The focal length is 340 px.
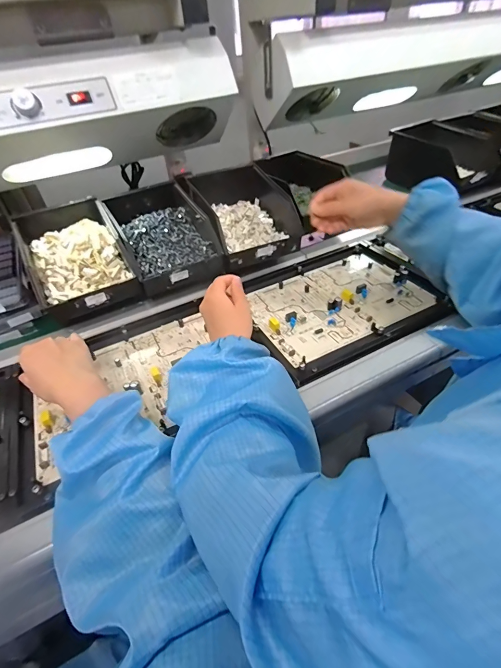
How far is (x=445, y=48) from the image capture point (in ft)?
2.379

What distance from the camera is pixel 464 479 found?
125 mm

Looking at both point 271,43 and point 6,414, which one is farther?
point 271,43

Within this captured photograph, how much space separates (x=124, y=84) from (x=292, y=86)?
0.302m

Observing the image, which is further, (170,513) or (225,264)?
(225,264)

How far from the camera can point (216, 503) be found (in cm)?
26.3

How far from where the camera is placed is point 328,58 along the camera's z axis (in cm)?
65.9

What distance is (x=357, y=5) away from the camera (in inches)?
25.87

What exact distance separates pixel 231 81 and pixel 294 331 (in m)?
0.429

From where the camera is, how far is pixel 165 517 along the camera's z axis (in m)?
0.295

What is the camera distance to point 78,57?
1.665 feet

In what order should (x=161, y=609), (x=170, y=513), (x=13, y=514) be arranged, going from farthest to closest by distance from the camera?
1. (x=13, y=514)
2. (x=170, y=513)
3. (x=161, y=609)

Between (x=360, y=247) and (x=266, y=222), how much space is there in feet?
0.660

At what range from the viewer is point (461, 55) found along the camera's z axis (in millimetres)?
737

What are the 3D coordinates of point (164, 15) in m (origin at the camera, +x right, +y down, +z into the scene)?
(-0.133, -0.494, 0.530)

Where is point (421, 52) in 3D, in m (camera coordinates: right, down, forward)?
(0.357, -0.587, 0.713)

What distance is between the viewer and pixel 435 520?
0.121m

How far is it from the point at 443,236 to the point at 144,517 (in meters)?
0.482

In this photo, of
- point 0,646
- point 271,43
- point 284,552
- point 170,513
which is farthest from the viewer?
point 271,43

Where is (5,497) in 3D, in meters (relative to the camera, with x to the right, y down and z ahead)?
(-0.263, 0.176, 0.367)

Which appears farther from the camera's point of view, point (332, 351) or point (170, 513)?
point (332, 351)

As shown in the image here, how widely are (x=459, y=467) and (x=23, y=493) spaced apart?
419 millimetres

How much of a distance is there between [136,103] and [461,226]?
1.684ft
